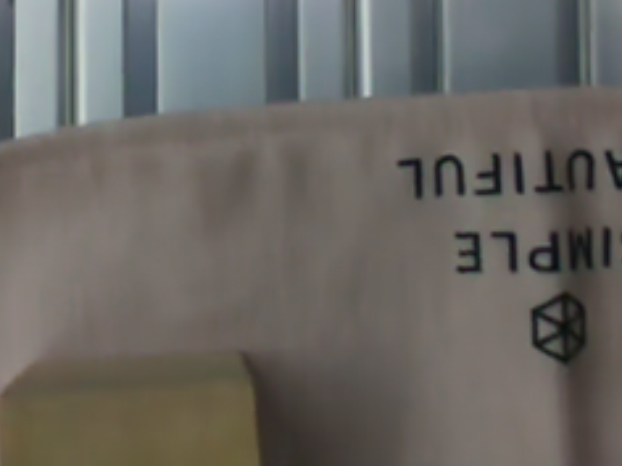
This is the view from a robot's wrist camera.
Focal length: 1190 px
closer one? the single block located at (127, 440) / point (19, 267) The single block located at (127, 440) is the nearer one.
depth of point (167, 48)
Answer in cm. Somewhere near 32.7 cm.
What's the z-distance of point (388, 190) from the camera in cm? Somewhere near 32.7 cm.
